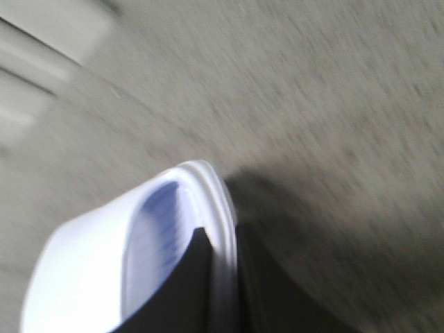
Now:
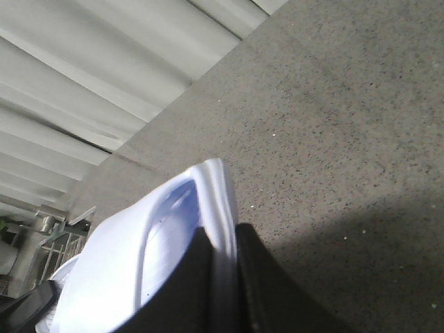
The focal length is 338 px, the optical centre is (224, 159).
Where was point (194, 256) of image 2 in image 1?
on the gripper
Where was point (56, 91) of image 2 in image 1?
out of view
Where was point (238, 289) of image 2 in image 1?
on the gripper
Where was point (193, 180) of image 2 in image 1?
moved
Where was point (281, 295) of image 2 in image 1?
on the gripper
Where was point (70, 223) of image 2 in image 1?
out of view
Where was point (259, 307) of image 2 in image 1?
on the gripper
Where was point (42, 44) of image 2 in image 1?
out of view
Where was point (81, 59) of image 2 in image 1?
out of view
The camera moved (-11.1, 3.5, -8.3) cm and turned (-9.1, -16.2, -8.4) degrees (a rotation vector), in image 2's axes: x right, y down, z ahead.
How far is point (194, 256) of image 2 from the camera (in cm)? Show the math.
Match in image 1: it moves with the camera, so can't triangulate
Estimated depth ≈ 9.1 cm
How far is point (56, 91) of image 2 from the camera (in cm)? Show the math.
Match in image 1: out of view, so can't triangulate
Estimated depth ≈ 81.8 cm
